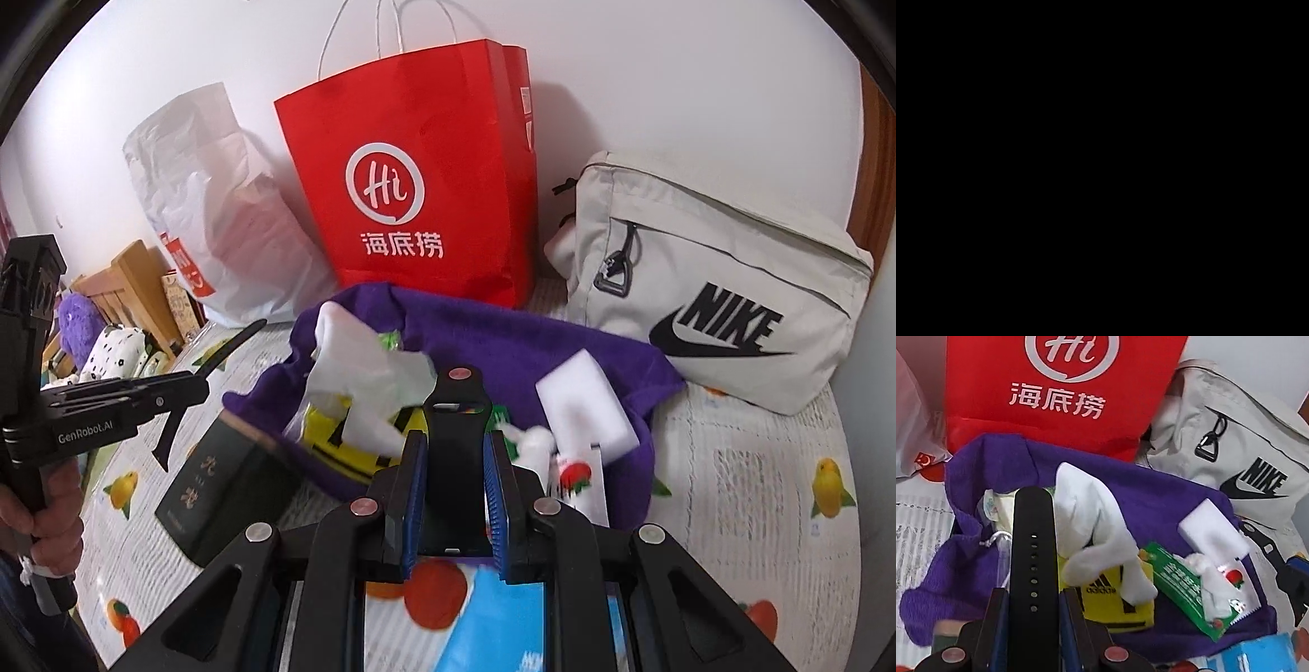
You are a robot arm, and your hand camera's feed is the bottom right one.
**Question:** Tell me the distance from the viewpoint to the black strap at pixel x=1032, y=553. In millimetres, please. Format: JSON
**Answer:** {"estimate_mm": 130}

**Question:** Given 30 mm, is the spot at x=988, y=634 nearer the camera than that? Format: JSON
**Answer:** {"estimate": false}

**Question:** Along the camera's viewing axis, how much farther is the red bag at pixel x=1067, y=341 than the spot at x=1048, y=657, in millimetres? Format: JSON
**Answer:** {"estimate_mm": 142}

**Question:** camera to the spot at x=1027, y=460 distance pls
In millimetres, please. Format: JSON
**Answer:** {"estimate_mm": 315}

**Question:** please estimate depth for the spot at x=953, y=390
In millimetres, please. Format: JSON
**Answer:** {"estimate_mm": 260}

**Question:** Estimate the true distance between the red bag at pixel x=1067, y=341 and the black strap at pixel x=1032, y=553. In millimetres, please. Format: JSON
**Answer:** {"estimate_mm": 204}

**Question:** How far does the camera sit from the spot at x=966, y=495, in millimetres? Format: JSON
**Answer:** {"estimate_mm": 240}

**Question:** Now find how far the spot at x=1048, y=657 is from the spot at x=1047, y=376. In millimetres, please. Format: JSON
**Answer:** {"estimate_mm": 247}

